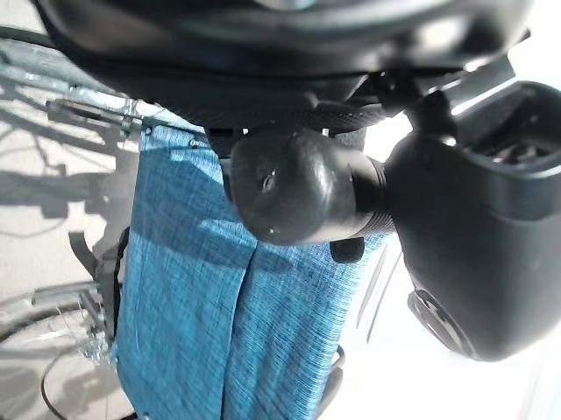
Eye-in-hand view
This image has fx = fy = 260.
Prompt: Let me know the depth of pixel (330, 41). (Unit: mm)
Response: The depth is 48 mm.

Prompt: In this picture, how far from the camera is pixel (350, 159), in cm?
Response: 7.1 cm or so.

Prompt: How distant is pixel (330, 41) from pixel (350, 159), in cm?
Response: It comes to 2.9 cm.

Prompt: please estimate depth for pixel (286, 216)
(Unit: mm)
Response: Around 65 mm.

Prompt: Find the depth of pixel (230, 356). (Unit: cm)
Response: 26.2 cm from the camera.

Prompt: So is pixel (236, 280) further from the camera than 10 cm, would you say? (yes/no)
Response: yes

